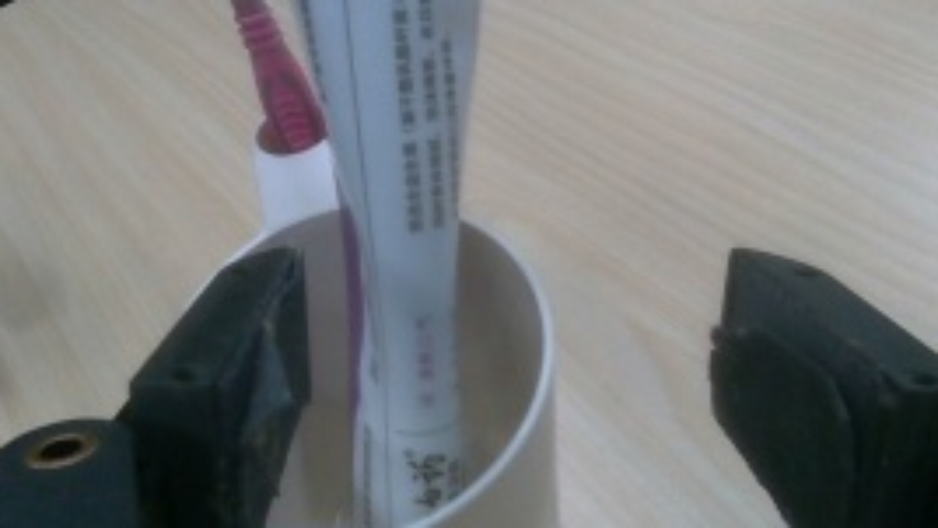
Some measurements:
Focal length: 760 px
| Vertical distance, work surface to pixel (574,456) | 0.0 inches. |
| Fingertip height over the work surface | 4.9 inches. |
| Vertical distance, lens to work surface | 8.4 inches. |
